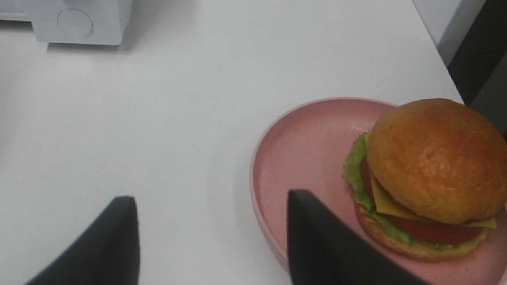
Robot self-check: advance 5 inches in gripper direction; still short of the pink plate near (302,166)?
yes
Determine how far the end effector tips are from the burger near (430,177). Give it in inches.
9.9 inches
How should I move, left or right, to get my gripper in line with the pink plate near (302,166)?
right
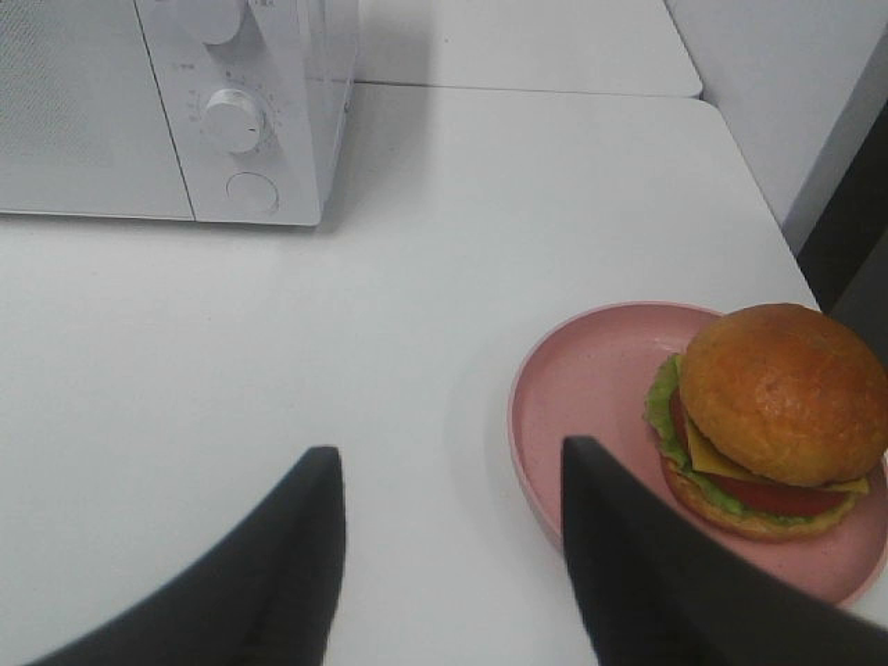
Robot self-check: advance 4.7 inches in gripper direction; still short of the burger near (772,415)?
yes
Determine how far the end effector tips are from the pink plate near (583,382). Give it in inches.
12.8 inches
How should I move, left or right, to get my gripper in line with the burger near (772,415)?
right
